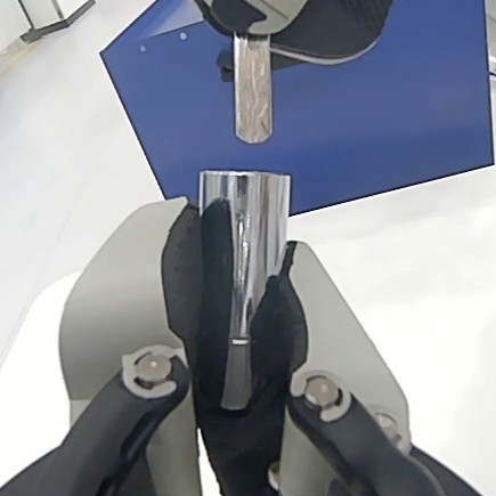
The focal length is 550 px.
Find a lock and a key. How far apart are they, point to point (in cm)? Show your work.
Lock: pixel (240, 206), depth ≈ 11.5 cm
Key: pixel (252, 92), depth ≈ 11.7 cm
Gap across the image ≈ 2.5 cm
Depth gap = 11.7 − 11.5 = 0.2 cm
Straight-line distance = √(gap across the image² + depth gap²) = √(2.5² + 0.2²) = 2.5 cm
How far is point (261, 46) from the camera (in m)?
0.11
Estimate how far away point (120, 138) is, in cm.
278.2
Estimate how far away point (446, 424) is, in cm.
35.9
